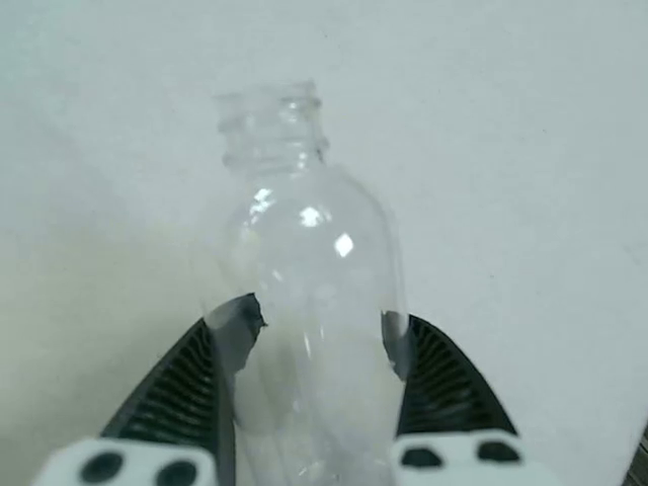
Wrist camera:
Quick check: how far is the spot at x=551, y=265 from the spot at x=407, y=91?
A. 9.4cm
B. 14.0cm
A.
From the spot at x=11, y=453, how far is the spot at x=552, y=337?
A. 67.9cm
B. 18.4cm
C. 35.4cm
B.
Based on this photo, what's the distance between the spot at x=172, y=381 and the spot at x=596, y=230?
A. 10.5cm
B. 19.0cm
B.
